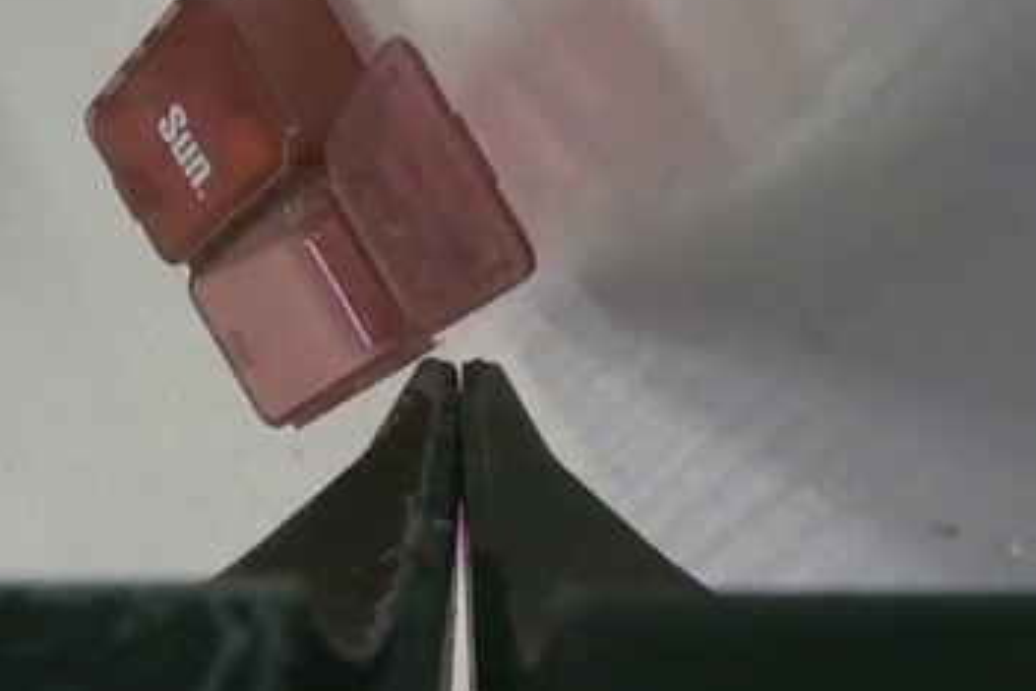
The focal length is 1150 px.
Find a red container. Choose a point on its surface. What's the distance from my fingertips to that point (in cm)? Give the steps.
Where the fingertips would meet: pixel (462, 381), depth ≈ 14.9 cm
Red container: pixel (228, 95), depth ≈ 15.4 cm
Ahead = object depth − fingertip depth = 15.4 − 14.9 = 0.5 cm
Right of the fingertips ≈ -3.1 cm
Down from the fingertips ≈ -3.8 cm
Total distance = √(ahead² + right² + down²) = √(0.5² + (-3.1)² + (-3.8)²) = 4.9 cm
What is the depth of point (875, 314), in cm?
13.3
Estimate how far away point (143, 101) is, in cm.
16.5
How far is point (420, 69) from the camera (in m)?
0.14
